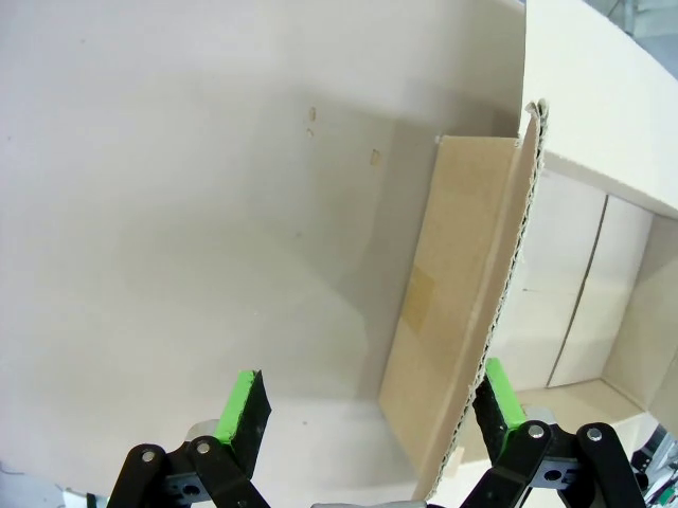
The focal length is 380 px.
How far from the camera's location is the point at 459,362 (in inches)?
8.85

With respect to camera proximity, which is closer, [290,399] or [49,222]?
[49,222]

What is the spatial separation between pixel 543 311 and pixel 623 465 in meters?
0.344

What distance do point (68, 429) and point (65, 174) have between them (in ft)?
0.819

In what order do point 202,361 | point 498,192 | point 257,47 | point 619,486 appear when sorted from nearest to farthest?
point 619,486, point 498,192, point 257,47, point 202,361

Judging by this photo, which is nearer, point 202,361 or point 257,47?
point 257,47

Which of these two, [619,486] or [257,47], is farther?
[257,47]

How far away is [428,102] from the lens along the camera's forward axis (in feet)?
0.945

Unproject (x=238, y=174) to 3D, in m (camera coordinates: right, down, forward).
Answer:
(-0.073, -0.063, 0.272)

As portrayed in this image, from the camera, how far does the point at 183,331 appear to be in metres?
0.294

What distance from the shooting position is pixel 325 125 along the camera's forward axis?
0.905ft

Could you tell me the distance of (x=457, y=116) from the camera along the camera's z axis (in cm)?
29.7

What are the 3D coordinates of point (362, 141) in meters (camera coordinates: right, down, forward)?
(0.018, -0.091, 0.286)

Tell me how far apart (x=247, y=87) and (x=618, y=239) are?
43.8cm

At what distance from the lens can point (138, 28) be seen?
22.1 centimetres

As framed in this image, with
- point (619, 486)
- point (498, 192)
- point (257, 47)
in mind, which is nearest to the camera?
point (619, 486)

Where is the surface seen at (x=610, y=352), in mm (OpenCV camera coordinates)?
(386, 133, 439)

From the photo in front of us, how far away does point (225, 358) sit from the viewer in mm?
309

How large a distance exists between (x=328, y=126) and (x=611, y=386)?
1.647 ft

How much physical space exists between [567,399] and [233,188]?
0.442 m

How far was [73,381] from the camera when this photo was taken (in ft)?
0.922

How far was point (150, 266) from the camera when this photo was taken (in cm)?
27.4

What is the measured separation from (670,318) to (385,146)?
0.419m
